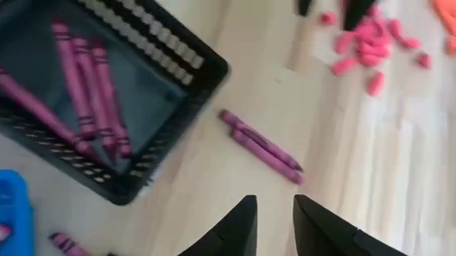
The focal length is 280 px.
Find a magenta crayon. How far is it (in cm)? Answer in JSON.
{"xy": [98, 48], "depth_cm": 20.2}
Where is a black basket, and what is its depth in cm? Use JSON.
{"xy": [169, 69], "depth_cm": 21.3}
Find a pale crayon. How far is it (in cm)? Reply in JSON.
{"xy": [17, 93], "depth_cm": 17.6}
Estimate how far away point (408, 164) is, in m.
0.328
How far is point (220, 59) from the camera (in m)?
0.190
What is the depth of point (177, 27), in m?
0.182
